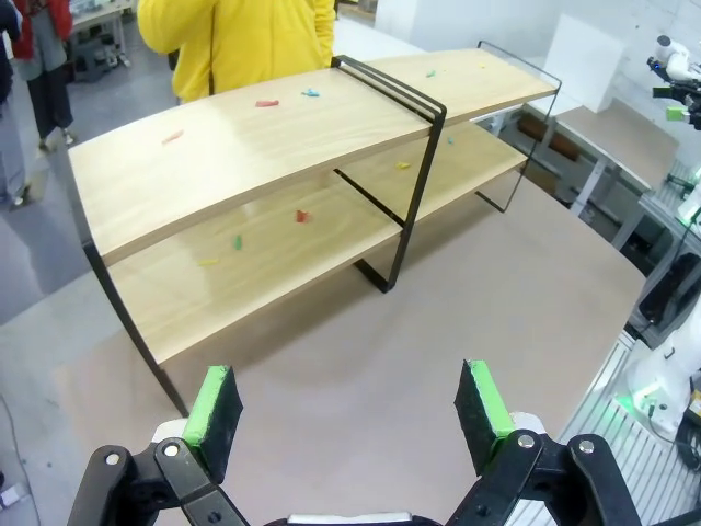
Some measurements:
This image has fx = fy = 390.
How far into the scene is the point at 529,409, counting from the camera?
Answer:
0.60 m
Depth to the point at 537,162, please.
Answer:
2.63 m
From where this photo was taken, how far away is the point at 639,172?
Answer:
1.35 m
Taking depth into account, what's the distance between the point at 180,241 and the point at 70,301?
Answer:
1.39 m
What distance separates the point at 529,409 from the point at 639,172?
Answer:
1.37 m
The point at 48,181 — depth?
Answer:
1.93 m
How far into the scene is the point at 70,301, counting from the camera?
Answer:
1.44 m
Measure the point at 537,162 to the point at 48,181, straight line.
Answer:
3.39 m
